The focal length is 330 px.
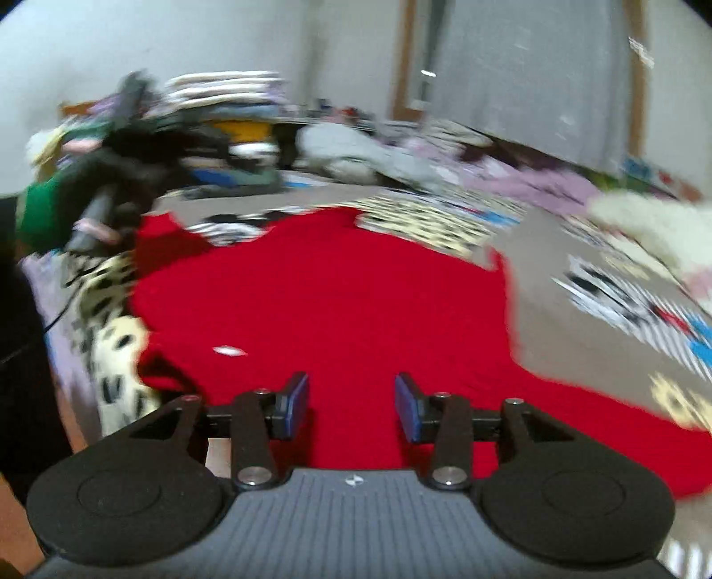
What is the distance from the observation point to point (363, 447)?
0.414 feet

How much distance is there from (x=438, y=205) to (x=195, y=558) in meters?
0.71

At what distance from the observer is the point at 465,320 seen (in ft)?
0.68

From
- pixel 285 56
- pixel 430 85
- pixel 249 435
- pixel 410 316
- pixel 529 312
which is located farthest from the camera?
pixel 285 56

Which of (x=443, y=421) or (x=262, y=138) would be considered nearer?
(x=443, y=421)

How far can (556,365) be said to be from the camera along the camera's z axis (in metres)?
0.21

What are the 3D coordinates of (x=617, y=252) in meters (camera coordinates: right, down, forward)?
(0.630, -0.115, 0.592)

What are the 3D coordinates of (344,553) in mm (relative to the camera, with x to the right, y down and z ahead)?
(-1, 37, 38)

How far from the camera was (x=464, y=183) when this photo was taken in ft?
3.98

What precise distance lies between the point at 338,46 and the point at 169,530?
262.2cm

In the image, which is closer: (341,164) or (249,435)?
(249,435)

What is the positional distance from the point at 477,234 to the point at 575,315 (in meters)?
0.24

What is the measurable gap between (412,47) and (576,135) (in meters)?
1.17

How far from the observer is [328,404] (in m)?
0.14

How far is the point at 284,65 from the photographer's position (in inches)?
74.31

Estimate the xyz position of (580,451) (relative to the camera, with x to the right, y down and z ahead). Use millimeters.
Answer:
(50, 33, 54)

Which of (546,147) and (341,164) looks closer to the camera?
(341,164)

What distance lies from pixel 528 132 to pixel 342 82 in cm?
133.4

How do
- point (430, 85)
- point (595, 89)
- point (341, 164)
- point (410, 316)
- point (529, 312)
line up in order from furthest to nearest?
point (430, 85) → point (595, 89) → point (341, 164) → point (529, 312) → point (410, 316)

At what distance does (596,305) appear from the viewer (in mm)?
308

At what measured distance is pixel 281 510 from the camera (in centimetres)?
4.7

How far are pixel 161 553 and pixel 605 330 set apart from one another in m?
0.36

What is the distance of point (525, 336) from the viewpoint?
238mm
